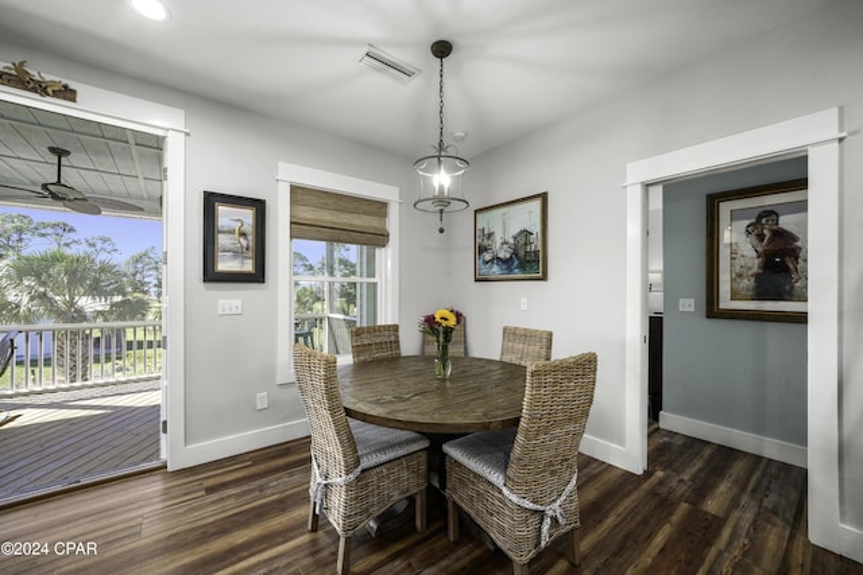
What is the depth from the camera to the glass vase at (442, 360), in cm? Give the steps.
Edge pixels: (443, 341), (443, 379)
True size parallel to the image plane ~ 22.8 cm
Apparent size = 379 - 341 = 38 px
Focal length ~ 350 px
Distance = focal length * true size / apparent size = 350 * 22.8 / 38 = 210.0 cm
